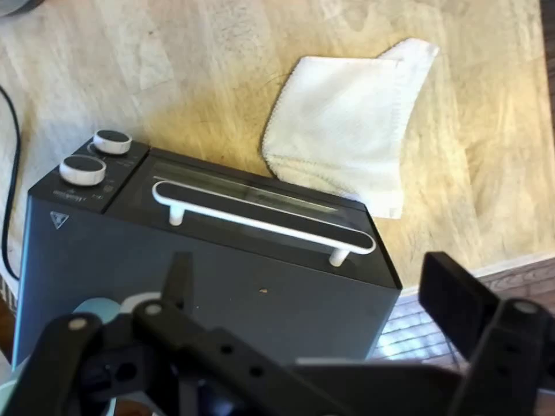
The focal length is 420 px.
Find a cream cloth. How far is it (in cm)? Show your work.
Pixel: (334, 132)
Edges: (277, 100), (405, 129)
Span in the image = √((405 - 277)² + (129 - 100)²) = 131 px
Actual span ≈ 16.3 cm
Distance from the camera = focal length · actual span / span in the image = 420 · 16.3 / 131 = 52.3 cm
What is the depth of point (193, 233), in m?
0.39
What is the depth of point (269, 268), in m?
0.39
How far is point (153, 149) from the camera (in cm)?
54.3
